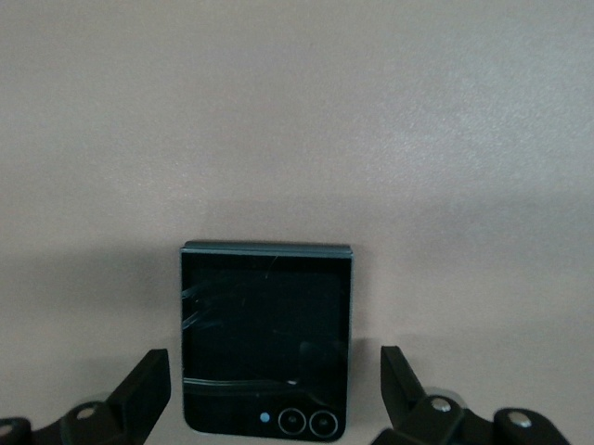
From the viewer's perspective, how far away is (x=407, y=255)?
6.14 inches

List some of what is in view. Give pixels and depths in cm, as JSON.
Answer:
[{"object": "black phone", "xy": [264, 338], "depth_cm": 14.8}]

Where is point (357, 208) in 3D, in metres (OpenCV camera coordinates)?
(0.025, -0.007, 0.156)

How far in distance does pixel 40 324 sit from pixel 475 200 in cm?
21.0

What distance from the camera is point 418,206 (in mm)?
154

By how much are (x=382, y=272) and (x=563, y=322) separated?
8.0cm

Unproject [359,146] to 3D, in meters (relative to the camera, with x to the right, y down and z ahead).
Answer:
(0.026, -0.034, 0.155)

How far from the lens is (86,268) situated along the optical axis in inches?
6.64

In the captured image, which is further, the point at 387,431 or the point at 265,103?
the point at 265,103

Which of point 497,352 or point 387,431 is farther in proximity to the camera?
point 497,352

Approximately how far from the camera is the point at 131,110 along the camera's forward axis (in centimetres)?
16.2

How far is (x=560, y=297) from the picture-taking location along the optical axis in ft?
0.498

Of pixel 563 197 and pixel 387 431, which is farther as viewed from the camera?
pixel 563 197

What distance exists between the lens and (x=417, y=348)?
0.519 ft

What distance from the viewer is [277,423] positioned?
0.149m

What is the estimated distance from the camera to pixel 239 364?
0.491ft

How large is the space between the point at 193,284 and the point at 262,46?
0.106 m

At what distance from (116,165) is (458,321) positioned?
169 mm
